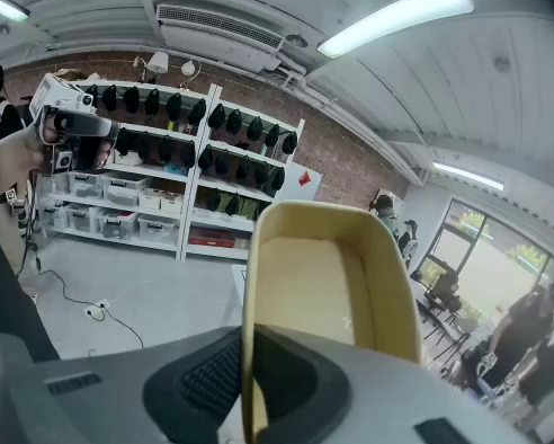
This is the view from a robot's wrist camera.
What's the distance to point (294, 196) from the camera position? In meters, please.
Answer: 2.211 m
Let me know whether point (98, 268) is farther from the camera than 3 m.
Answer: no
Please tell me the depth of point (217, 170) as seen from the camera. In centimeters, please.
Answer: 169.0 cm
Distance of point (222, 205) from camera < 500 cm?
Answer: yes
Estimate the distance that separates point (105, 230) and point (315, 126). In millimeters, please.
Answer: 3247 mm
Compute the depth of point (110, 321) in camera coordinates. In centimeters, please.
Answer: 78.5 cm
